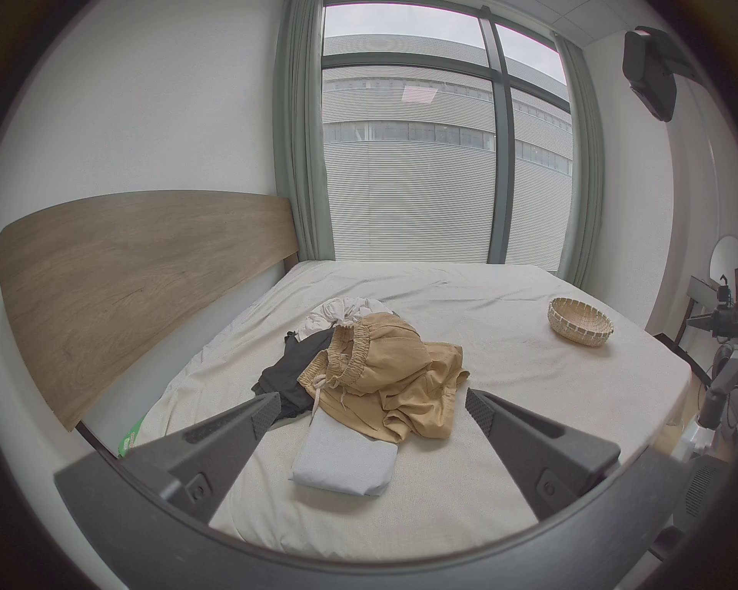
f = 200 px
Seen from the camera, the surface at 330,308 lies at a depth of 62.0cm.
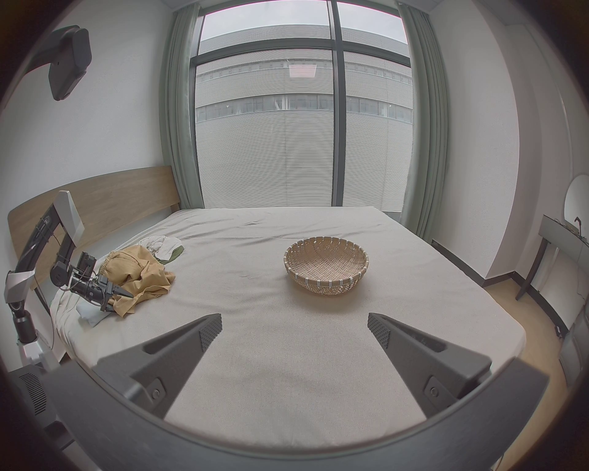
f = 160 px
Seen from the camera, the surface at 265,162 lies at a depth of 141.7cm.
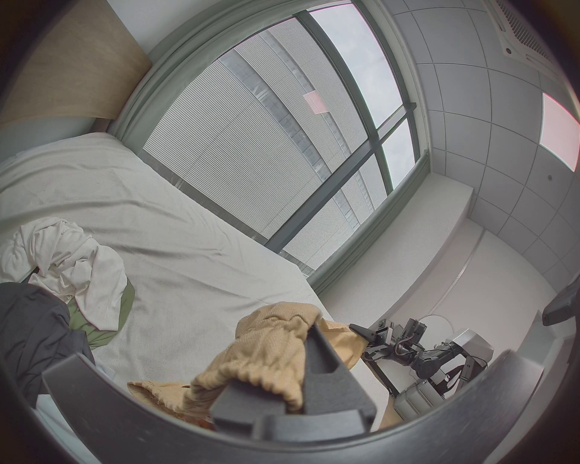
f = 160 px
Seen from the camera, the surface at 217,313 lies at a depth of 42.1cm.
